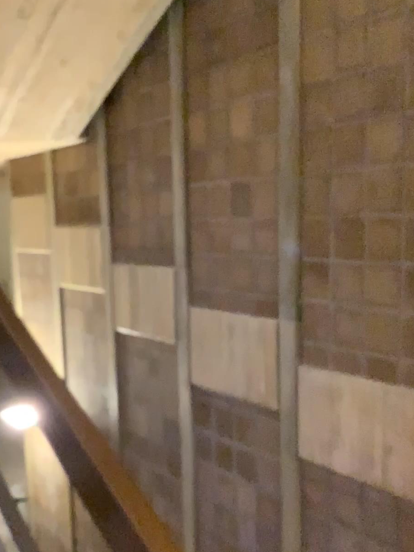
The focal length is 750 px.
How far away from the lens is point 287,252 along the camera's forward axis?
465cm

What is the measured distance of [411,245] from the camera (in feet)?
12.7

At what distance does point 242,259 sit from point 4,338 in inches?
135

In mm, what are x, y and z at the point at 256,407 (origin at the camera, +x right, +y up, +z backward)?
(332, -880, -4978)

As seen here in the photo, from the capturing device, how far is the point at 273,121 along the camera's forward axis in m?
4.63

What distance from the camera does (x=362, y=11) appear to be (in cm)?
403

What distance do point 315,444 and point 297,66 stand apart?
88.3 inches

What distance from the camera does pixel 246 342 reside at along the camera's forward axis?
500 centimetres

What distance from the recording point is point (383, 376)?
13.3ft

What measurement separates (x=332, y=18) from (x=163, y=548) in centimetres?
362

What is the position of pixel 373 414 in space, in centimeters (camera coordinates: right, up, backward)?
(92, -76, -413)

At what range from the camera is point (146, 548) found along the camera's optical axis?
1188 millimetres

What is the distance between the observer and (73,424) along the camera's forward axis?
4.68 ft

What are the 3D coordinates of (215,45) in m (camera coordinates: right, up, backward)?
(0.05, 1.54, -5.13)

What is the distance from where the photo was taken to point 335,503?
4.42 meters
